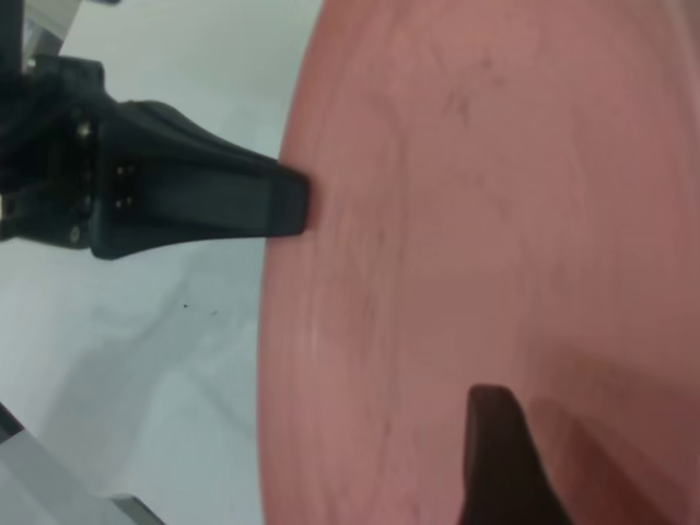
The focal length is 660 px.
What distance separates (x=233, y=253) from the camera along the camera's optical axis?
1.662 feet

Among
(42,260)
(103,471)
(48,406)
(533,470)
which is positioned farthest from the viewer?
(42,260)

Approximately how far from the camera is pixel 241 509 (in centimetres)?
42.4

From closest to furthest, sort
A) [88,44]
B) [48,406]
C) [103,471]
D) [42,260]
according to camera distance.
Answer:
[103,471]
[48,406]
[42,260]
[88,44]

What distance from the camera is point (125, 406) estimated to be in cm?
53.7

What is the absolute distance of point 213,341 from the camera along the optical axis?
491 mm

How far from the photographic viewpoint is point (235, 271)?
49.8 cm

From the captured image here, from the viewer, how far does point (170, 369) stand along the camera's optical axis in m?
0.515

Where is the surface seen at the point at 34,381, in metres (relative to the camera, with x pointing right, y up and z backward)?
(-0.296, -0.108, -0.642)

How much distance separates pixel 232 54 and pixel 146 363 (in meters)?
0.279

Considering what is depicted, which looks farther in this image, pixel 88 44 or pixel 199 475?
pixel 88 44

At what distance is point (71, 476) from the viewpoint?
55.2 cm

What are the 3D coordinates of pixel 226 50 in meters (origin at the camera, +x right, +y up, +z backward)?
(-0.105, 0.195, -0.601)

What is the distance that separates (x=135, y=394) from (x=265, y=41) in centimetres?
31.1

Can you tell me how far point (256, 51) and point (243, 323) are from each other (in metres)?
0.243

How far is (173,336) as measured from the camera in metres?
0.524

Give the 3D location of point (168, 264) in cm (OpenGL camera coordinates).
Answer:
(-14.7, 0.3, -55.9)

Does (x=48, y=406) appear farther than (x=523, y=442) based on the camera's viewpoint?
Yes

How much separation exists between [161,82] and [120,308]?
0.232m

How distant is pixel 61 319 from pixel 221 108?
0.259m

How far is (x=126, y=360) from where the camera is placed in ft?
1.820

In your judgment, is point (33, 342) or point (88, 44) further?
point (88, 44)

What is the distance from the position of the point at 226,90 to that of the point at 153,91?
0.399 feet
